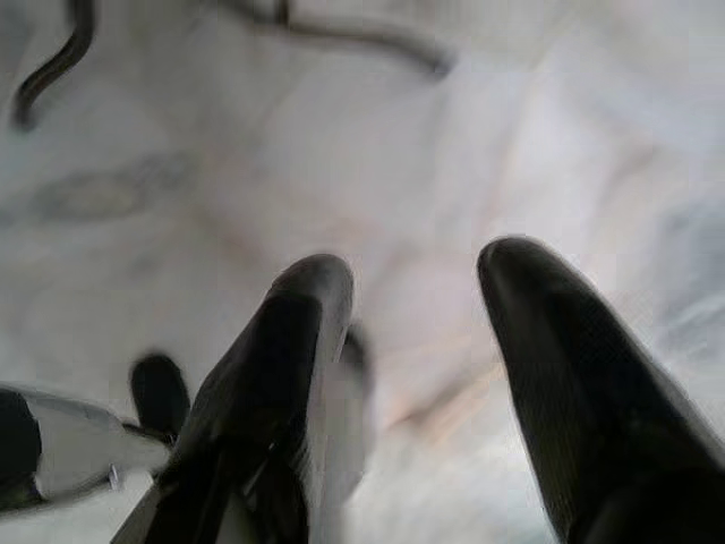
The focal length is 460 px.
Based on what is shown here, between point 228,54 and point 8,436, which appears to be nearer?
point 8,436

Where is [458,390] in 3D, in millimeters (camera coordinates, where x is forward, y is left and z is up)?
(594, -126, -161)

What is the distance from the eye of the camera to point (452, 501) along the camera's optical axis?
59.7 centimetres

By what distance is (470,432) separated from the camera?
0.59m

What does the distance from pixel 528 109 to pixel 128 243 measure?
2.154ft

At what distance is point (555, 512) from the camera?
0.07m

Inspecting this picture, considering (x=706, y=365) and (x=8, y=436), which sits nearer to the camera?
(x=8, y=436)

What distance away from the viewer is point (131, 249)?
30.02 inches

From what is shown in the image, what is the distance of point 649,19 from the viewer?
715 mm

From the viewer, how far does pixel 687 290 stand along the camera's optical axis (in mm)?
582

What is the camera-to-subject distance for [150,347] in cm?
74.3

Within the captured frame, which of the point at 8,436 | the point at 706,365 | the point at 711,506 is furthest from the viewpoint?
the point at 706,365

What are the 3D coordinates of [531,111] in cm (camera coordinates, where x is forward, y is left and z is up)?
(59.9, -22.5, 20.5)

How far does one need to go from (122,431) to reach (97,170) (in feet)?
1.77

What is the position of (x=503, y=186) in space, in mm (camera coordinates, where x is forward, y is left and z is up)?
(599, -187, 106)

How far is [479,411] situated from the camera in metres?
0.59

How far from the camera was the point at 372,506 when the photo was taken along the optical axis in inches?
24.08

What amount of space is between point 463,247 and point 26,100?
777 millimetres

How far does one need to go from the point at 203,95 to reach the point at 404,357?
56.0cm

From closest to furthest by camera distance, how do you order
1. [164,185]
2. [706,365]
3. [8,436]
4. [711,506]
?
1. [711,506]
2. [8,436]
3. [706,365]
4. [164,185]

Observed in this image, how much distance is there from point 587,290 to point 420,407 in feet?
1.82

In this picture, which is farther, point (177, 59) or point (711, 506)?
point (177, 59)

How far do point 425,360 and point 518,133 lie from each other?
0.32 metres
